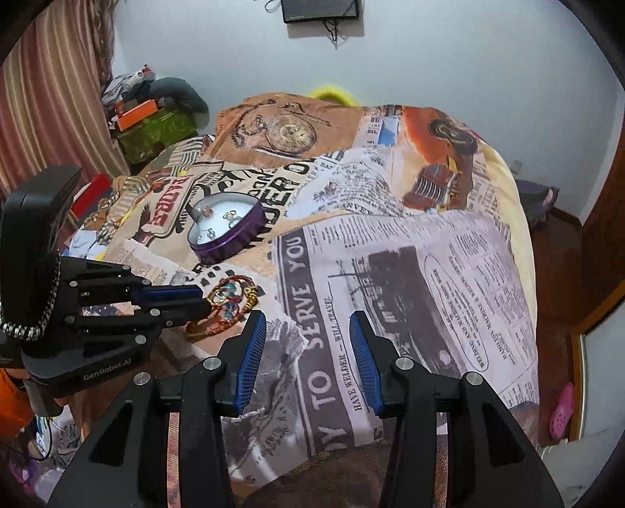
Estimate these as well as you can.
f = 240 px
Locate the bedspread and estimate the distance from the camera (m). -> (390, 242), 0.238 m
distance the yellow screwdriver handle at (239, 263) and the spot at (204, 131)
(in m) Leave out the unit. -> Not found.
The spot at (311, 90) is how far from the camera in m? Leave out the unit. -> 1.165
